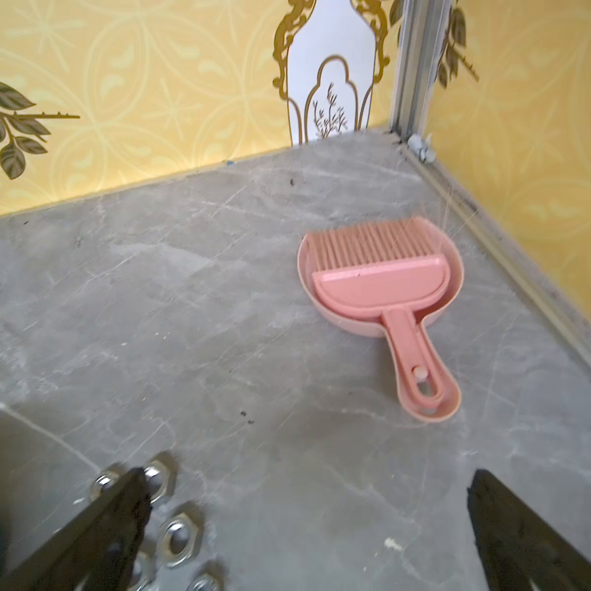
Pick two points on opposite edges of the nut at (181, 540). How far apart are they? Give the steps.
True size ≈ 2.5 cm
Opposite edges: (160, 538), (199, 543)
Apparent size = √((199 - 160)² + (543 - 538)²) = 39 px
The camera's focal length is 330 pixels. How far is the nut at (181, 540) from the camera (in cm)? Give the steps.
Distance from the camera = focal length · true size / apparent size = 330 · 2.5 / 39 = 21.2 cm
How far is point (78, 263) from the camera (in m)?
0.360
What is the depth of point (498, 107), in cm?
36.7
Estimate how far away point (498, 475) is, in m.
0.223
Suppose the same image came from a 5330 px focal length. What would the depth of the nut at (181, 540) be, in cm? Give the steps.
Distance from the camera = focal length · true size / apparent size = 5330 · 2.5 / 39 = 341.7 cm
